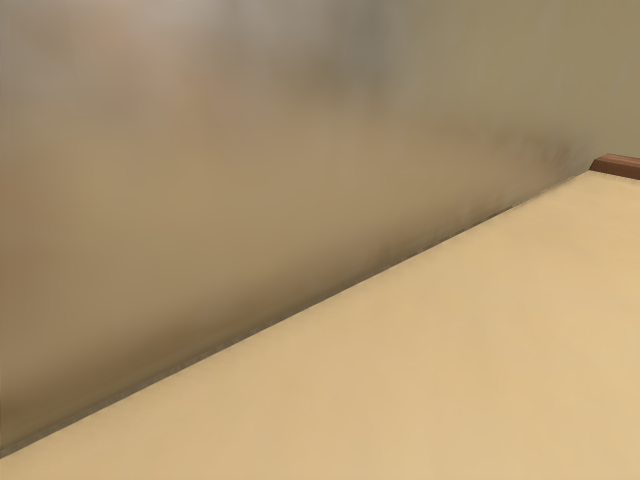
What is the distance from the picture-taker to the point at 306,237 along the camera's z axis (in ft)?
0.660

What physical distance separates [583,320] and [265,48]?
0.276 metres

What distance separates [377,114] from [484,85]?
13.0 centimetres

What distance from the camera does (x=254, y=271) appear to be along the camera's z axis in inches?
7.41

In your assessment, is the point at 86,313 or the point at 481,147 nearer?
the point at 86,313

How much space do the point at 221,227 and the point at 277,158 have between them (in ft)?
0.177

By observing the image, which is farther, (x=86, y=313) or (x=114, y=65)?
(x=86, y=313)

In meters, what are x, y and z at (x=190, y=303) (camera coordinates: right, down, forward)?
(-0.084, 0.041, 0.171)

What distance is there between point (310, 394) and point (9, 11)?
20.0cm

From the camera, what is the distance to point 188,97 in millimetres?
122

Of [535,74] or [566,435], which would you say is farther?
[535,74]

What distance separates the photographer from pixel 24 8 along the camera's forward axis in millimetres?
87

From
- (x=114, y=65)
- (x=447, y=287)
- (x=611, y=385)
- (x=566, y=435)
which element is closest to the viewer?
(x=114, y=65)

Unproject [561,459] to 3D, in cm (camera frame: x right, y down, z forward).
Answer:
(11.4, 10.4, 12.4)

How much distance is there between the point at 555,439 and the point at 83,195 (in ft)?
0.831

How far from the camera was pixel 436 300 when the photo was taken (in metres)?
0.211

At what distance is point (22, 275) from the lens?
11.8cm

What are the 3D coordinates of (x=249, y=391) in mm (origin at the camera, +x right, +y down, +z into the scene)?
(-41, 88, 153)

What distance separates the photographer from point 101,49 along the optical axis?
0.329 feet

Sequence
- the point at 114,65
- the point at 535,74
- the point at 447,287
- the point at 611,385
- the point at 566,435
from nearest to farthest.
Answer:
the point at 114,65 → the point at 566,435 → the point at 611,385 → the point at 447,287 → the point at 535,74

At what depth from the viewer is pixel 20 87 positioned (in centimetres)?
9.4

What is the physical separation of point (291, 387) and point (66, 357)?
12.5 cm

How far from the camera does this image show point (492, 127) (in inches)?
10.86
